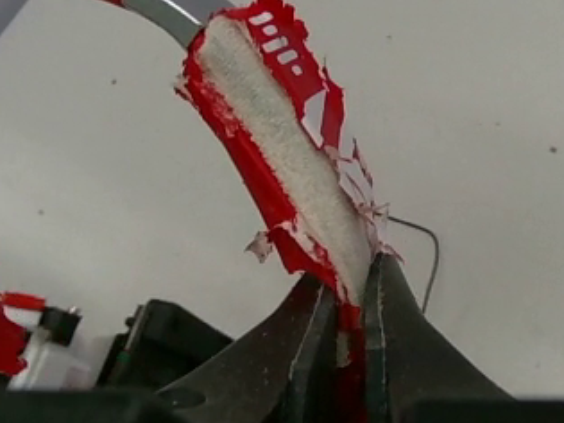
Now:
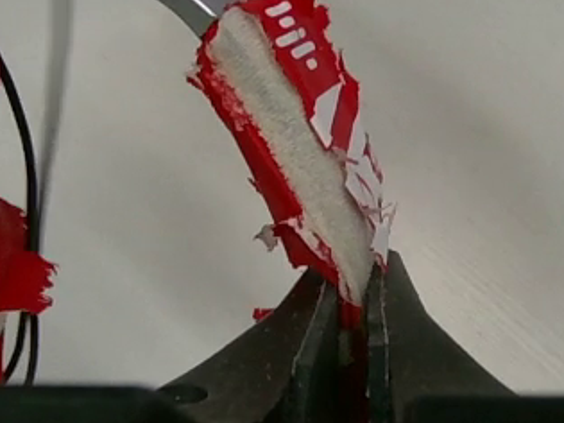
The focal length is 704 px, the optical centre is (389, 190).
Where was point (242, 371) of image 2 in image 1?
on the gripper
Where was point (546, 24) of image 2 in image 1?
[563, 235]
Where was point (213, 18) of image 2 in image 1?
moved
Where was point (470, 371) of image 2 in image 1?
on the gripper
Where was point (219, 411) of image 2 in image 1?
on the gripper
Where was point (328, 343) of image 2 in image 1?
on the gripper
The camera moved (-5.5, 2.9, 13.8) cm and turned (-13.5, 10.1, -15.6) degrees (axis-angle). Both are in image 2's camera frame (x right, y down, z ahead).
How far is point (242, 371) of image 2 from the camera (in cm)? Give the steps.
Same point in image 1: it moves with the camera, so can't triangulate
Depth ≈ 8.4 cm
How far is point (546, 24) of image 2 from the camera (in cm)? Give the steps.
Same point in image 1: (563, 235)
Lens distortion: small
Corrected for the turn = (563, 235) rotated by (13.5, -10.1, 15.6) degrees = (442, 98)
Disparity in x = 442 - 546 = -104 px
Pixels from centre = 442 - 389 = 53 px
Depth = (focal length · move right - pixels from centre · move ahead) / disparity = (704 · (-5.5) - 53 · 13.8) / (-104) = (-3872 - 731.4) / (-104) = -4603.4 / (-104) = 44.3 cm
